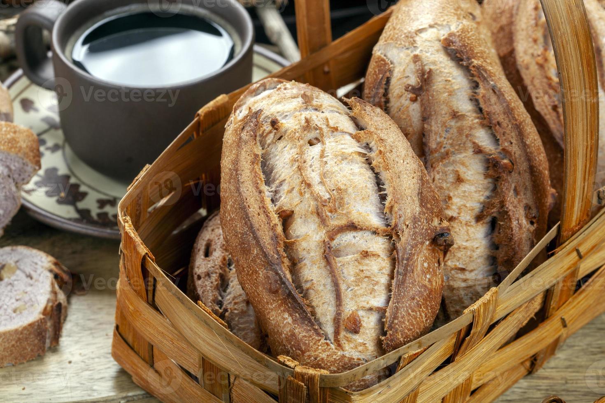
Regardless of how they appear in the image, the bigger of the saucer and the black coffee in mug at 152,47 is the saucer.
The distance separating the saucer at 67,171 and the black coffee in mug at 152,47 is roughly 78 mm.
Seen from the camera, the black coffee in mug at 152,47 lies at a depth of 489 mm.
